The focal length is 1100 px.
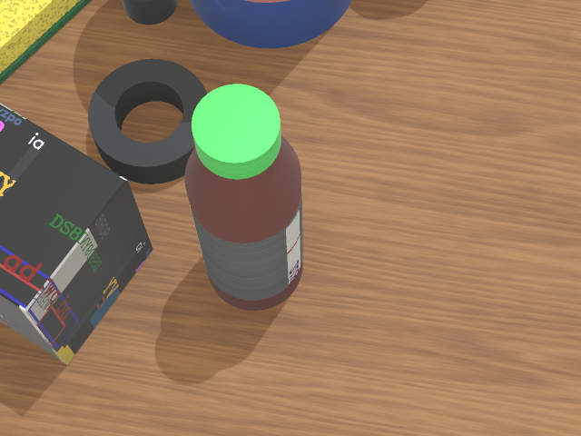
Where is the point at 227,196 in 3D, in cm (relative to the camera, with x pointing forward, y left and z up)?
(38.8, 2.2, 0.8)

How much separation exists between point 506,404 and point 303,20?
0.662 ft

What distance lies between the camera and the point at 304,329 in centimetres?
48.5

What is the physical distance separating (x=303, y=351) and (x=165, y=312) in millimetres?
64

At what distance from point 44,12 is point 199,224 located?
170 mm

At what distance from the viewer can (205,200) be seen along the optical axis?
395 millimetres

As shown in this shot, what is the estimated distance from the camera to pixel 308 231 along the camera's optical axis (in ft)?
1.652

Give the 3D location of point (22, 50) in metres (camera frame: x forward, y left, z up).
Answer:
(0.532, 0.130, 0.081)

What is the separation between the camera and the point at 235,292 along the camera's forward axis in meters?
0.468

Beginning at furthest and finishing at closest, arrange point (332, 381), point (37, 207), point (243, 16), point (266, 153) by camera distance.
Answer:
point (243, 16), point (332, 381), point (37, 207), point (266, 153)

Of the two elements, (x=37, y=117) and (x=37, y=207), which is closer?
(x=37, y=207)

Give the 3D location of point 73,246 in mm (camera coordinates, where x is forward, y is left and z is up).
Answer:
(420, 83, -11)

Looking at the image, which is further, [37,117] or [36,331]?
[37,117]

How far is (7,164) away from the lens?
0.433 meters

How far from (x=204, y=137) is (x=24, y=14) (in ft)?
0.636

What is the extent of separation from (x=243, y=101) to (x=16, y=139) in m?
0.114

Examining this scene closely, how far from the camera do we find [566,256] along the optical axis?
49.7 centimetres

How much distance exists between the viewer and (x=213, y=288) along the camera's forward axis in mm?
491

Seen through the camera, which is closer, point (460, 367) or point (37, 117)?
point (460, 367)

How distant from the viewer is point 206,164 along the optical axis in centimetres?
37.6

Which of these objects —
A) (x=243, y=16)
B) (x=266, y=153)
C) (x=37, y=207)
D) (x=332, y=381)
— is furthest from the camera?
(x=243, y=16)

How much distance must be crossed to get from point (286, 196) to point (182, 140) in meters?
0.116

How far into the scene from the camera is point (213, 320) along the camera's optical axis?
0.488 m
